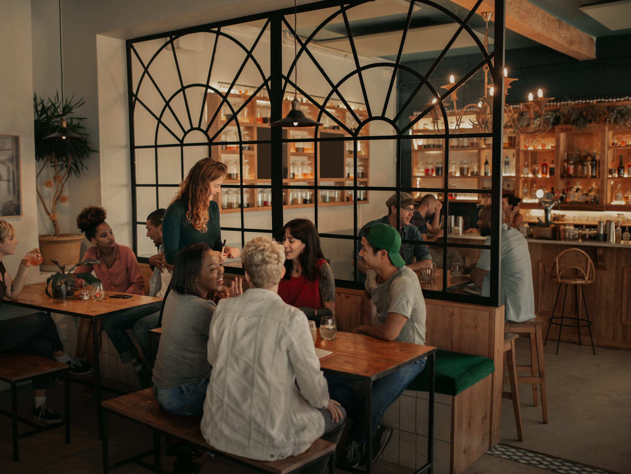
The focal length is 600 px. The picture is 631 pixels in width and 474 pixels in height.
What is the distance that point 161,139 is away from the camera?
5.62 metres

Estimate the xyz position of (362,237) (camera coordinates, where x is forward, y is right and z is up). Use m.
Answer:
(3.32, 0.26, 0.00)

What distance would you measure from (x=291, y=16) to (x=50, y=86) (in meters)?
2.36

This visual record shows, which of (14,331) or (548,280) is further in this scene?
(548,280)

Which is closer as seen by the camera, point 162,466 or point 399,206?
point 162,466

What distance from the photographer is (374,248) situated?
3.21m

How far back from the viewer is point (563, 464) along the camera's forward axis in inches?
135

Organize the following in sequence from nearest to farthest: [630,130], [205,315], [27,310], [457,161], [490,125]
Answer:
1. [205,315]
2. [27,310]
3. [490,125]
4. [630,130]
5. [457,161]

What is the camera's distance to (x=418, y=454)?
335 centimetres

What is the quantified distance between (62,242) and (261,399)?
3.83 meters

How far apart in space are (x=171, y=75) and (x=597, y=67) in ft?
20.2

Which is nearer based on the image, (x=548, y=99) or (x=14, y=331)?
(x=14, y=331)

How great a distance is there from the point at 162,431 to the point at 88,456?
3.82 ft

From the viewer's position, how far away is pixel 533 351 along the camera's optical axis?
4039 millimetres

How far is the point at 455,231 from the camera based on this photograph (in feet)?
19.9

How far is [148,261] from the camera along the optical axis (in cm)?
507

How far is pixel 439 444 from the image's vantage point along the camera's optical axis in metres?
3.31

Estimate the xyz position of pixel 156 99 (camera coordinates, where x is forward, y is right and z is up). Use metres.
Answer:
(5.60, -1.48, 1.29)

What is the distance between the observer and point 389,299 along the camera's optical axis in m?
3.20

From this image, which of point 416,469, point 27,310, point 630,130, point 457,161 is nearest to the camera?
point 416,469

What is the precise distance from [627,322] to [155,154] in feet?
16.0

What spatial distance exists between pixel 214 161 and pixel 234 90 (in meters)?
3.16

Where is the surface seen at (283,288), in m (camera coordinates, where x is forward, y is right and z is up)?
(3.75, -0.20, -0.32)
